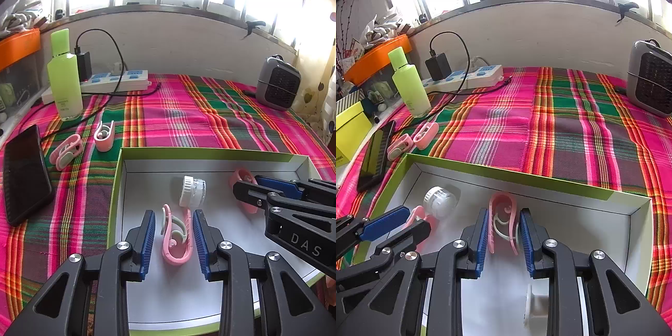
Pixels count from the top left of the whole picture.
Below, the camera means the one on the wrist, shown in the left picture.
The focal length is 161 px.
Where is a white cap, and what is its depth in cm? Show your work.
Pixel: (192, 191)
Opposite edges: (189, 208), (196, 178)
Size in pixels = √((196 - 189)² + (208 - 178)²) = 31 px
Actual size ≈ 2.7 cm
Distance from the camera = focal length × actual size / size in pixels = 161 × 2.7 / 31 = 14.0 cm
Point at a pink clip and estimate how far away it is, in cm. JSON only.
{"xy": [176, 239], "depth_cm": 11.7}
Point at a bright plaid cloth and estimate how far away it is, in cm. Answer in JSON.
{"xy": [179, 121], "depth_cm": 23.3}
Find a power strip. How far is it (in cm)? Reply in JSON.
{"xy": [134, 86], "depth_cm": 28.6}
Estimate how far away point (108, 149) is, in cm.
18.0
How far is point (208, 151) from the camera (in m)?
0.151
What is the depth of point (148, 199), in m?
0.148
